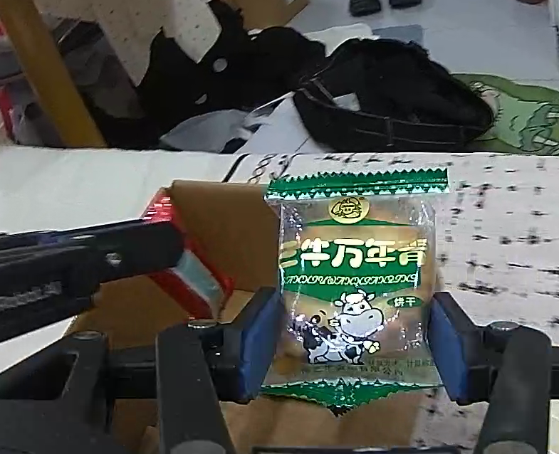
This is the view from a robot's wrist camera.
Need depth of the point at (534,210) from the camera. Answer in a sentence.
Measured from the camera, the point at (534,210) is 339 millimetres away.
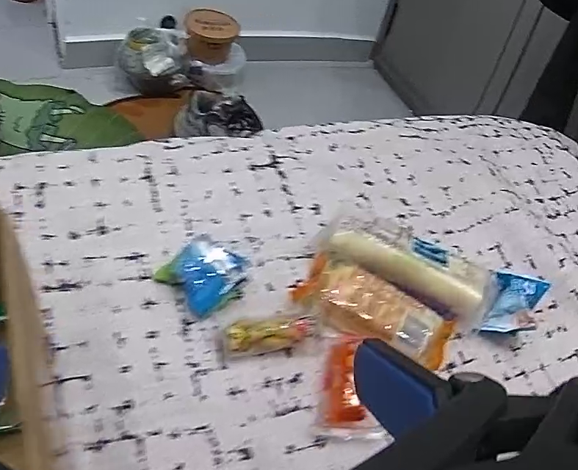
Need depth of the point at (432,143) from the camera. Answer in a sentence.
Measured from the camera, the point at (432,143) is 493 millimetres away.
